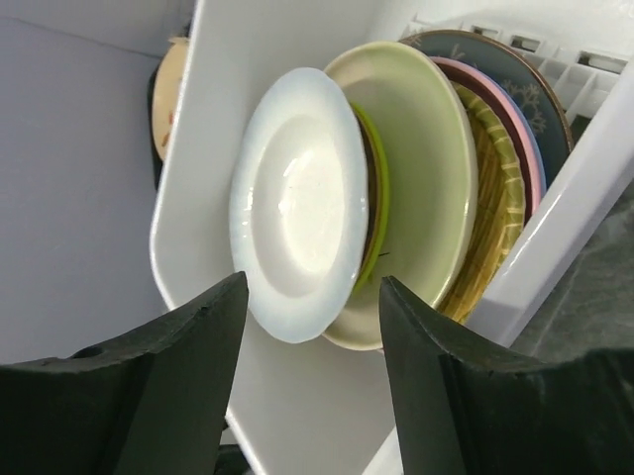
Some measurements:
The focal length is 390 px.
viewer distance to the spot at pixel (107, 359): 2.7 inches
farther from camera (the spot at pixel (494, 293) vs the spot at pixel (194, 431)): the spot at pixel (494, 293)
the spot at pixel (415, 210) depth (from camera): 9.1 inches
measured depth of the spot at pixel (452, 193): 8.2 inches
depth reading for the spot at pixel (26, 329): 26.5 inches
